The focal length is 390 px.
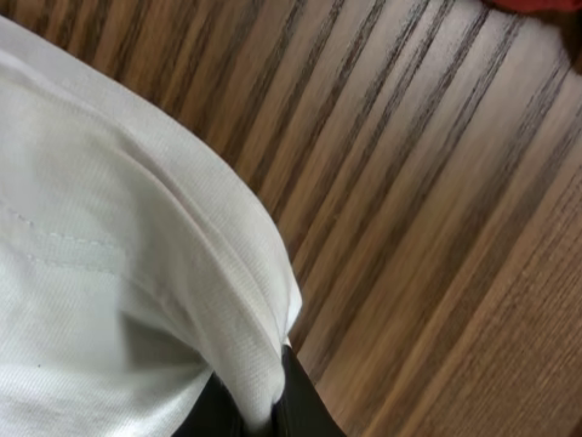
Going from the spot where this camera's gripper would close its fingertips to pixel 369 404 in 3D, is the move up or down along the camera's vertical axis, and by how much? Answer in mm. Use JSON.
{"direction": "down", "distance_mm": 20}

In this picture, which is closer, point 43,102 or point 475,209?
point 43,102

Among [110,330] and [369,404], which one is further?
[369,404]

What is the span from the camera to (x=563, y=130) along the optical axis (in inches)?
4.18

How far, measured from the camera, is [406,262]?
10.5 centimetres

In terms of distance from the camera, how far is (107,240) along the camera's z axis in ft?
0.273

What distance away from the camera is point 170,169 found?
0.079 meters

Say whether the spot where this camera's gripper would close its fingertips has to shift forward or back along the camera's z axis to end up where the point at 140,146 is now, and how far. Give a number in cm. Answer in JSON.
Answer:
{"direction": "back", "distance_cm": 1.9}

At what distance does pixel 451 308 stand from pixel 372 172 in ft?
0.164

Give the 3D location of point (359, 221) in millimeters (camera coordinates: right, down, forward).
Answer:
(16, 1, 96)

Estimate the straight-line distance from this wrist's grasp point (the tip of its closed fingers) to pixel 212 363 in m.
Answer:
0.016

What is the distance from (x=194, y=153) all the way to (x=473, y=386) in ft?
0.375

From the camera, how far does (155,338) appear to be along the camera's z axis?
0.093 metres

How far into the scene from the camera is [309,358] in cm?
10.5

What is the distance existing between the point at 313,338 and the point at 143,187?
0.057m

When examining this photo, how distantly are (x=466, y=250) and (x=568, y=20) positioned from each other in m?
0.060

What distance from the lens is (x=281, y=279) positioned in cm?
9.1

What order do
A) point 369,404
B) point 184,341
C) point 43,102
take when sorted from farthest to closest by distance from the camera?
1. point 369,404
2. point 184,341
3. point 43,102

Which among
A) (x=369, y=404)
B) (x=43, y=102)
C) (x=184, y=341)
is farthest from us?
(x=369, y=404)

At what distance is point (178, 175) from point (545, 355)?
5.17 inches

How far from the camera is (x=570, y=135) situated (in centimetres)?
10.7

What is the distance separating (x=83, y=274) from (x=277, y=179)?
0.157 ft

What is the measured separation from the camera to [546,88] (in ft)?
0.329

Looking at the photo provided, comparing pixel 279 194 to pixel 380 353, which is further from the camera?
pixel 380 353

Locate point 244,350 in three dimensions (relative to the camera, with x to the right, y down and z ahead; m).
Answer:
(-0.010, 0.027, 0.081)

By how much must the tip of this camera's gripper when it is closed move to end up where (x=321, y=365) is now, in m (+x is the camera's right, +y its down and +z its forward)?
(0.015, 0.005, 0.012)

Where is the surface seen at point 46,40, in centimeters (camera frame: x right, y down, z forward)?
(-4.3, -3.1, 6.6)
